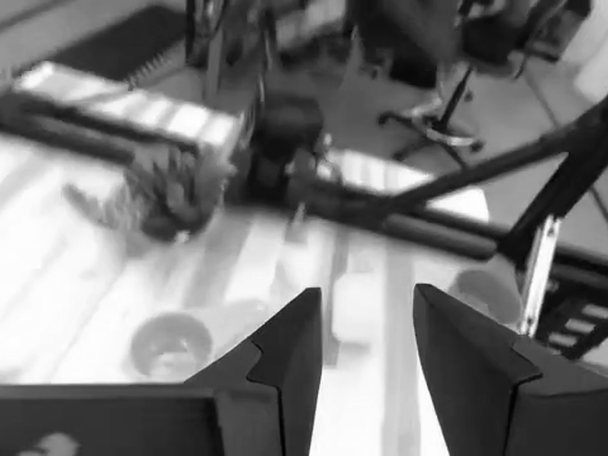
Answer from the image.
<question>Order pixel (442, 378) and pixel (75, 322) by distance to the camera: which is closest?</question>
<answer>Pixel (442, 378).</answer>
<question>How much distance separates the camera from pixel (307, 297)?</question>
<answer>0.095 meters.</answer>
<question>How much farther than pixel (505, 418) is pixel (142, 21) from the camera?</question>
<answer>2.811 meters.</answer>
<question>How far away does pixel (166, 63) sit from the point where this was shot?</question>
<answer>2.498 meters.</answer>
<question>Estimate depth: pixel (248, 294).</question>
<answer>0.465 meters.</answer>
